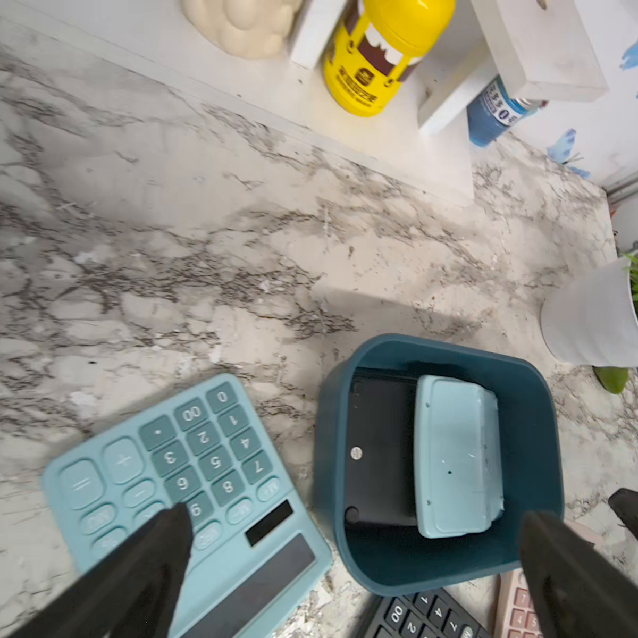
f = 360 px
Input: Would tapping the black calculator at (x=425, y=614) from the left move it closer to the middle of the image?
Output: no
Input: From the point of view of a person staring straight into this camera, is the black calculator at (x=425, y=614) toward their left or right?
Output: left
